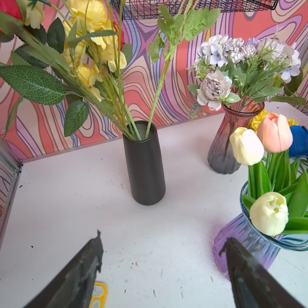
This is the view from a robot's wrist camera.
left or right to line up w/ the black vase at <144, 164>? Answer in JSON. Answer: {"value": "left"}
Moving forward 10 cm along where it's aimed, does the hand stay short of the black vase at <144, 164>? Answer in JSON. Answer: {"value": true}
